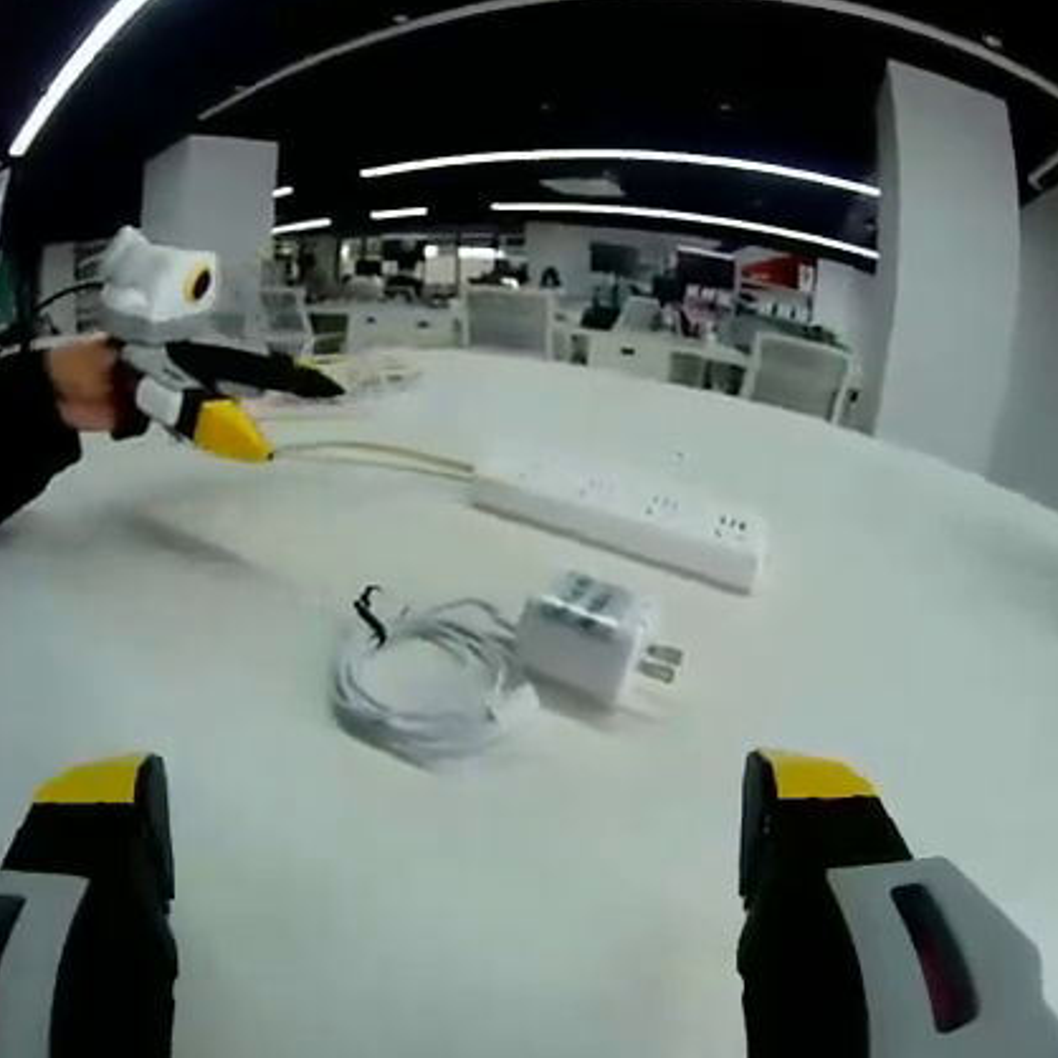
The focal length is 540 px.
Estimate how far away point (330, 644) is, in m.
0.232
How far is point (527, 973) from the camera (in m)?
0.101
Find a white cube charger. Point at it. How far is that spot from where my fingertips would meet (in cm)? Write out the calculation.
Where the fingertips would meet: pixel (499, 751), depth ≈ 12.8 cm
White cube charger: pixel (593, 641), depth ≈ 19.6 cm
Forward = object depth - fingertip depth = 19.6 - 12.8 = 6.8 cm
Right of the fingertips ≈ 4.1 cm
Down from the fingertips ≈ -1.4 cm
Straight-line distance = sqrt(forward^2 + right^2 + down^2) = sqrt(6.8^2 + 4.1^2 + (-1.4)^2) = 8.1 cm
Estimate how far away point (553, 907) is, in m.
0.121
